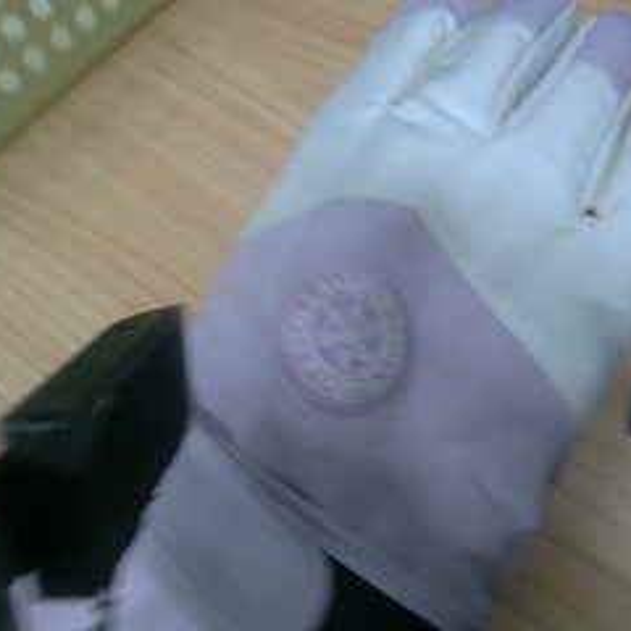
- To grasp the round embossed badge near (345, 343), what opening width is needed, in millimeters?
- around 27 mm
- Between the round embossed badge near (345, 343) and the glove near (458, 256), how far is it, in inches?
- around 1.3 in
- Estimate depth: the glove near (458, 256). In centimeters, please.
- around 12.7 cm
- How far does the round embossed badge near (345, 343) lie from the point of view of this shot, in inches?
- around 4.8 in
